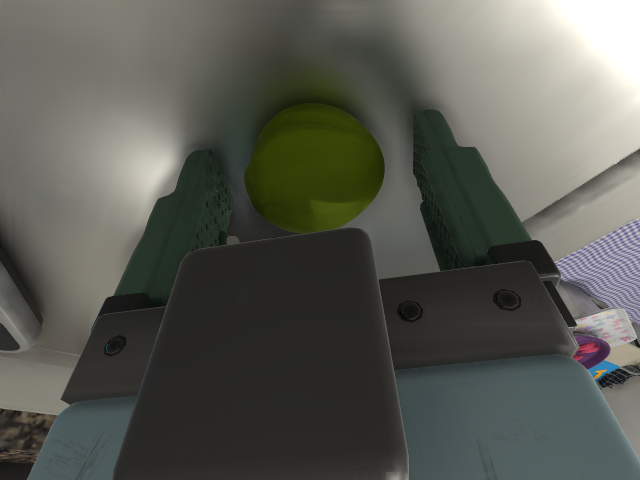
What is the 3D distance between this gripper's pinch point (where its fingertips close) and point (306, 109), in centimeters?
2.7

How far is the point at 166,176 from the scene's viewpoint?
6.60 inches

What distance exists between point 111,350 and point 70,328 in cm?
25.2

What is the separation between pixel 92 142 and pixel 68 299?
0.468 ft

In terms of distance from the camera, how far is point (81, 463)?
0.060m

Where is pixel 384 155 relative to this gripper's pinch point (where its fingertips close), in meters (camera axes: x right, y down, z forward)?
(0.031, -0.004, 0.008)

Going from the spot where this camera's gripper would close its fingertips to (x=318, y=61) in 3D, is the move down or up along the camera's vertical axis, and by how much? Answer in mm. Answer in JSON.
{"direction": "up", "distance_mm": 30}

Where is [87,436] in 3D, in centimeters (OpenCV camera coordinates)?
(-4.0, 3.4, 6.2)

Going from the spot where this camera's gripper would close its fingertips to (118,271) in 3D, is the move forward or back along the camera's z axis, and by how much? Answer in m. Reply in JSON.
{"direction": "forward", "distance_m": 0.068}

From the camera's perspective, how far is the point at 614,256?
1499 millimetres

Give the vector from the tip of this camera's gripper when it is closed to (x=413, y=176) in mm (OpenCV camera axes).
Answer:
(47, 4, 18)

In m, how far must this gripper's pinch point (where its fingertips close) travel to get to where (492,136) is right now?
0.077

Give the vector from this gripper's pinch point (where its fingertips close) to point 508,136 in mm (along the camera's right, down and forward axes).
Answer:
(84, -11, 2)

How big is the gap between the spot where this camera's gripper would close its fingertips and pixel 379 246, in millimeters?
78

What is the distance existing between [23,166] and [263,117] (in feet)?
0.365

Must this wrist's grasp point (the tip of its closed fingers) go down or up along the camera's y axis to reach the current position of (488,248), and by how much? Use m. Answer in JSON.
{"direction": "down", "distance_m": 0.036}

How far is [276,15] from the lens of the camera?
0.119m

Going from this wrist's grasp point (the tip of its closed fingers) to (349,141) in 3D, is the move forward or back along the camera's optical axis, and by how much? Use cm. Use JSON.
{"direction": "back", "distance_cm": 2.6}

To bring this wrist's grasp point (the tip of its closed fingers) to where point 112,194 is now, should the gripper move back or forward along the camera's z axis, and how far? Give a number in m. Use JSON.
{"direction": "forward", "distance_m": 0.020}

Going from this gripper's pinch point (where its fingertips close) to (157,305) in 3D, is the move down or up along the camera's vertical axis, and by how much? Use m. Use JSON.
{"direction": "down", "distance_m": 0.052}
